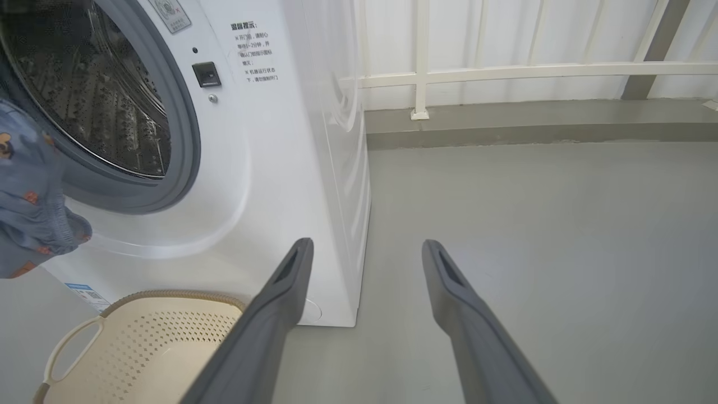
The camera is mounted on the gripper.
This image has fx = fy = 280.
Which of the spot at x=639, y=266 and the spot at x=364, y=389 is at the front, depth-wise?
the spot at x=364, y=389
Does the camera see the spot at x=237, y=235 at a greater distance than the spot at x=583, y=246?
no
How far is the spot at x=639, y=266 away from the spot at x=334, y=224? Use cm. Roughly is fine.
about 64 cm
